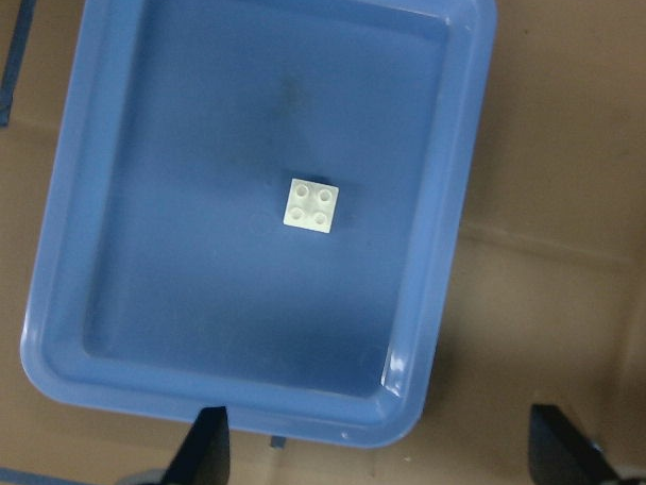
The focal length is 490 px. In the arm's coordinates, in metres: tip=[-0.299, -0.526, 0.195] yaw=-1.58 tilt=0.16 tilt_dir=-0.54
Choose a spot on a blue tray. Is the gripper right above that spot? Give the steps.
Blue tray: at (177, 301)
Where the gripper would land: (339, 320)
Error right in the image ≈ -0.116 m
Error up in the image ≈ 0.018 m
Image right, in the arm's axes = (cos(yaw), sin(yaw)) = (cos(-1.58), sin(-1.58)) = (-0.009, -1.000)
Image up, in the arm's axes = (-sin(yaw), cos(yaw)) = (1.000, -0.009)
Move = error right · image right + error up · image up = -0.116 · (-0.009, -1.000) + 0.018 · (1.000, -0.009) = (0.019, 0.116) m
Target = tip + move = (-0.299, -0.526) + (0.019, 0.116) = (-0.280, -0.410) m
Length of the move = √(0.019² + 0.116²) = 0.118 m
Lined up (within 0.02 m)? 0.118 ≥ 0.02, so no
